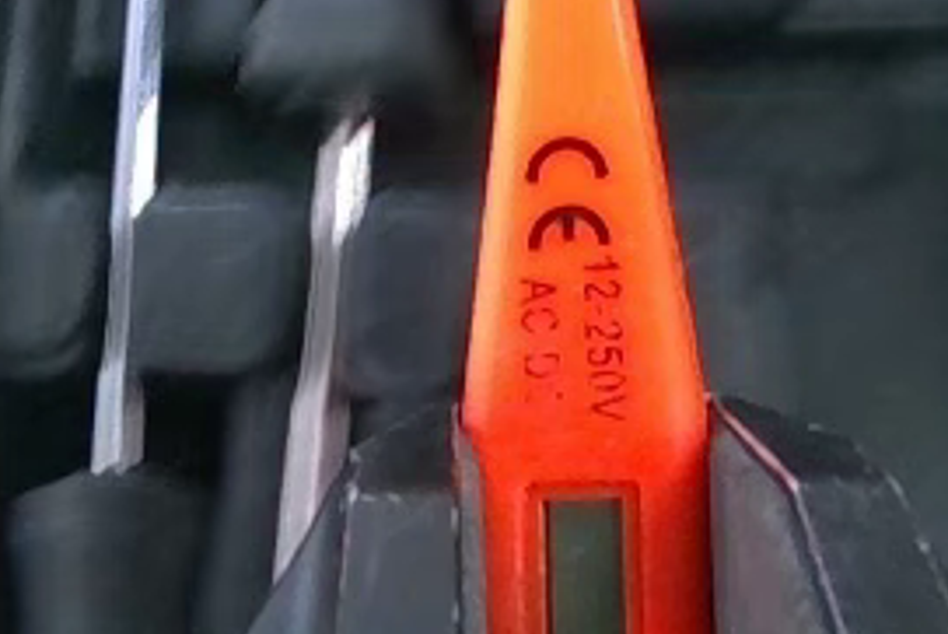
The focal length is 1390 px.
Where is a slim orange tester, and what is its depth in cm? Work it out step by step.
Position in the image: (554, 162)
Endpoints: (461, 392), (702, 381)
Span in pixels = √((702 - 461)² + (392 - 381)²) = 241 px
Real span ≈ 1.6 cm
Distance from the camera = focal length · real span / span in pixels = 1390 · 1.6 / 241 = 9.2 cm
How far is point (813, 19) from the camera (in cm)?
14.9
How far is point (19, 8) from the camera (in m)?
0.160
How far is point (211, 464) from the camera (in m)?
0.145
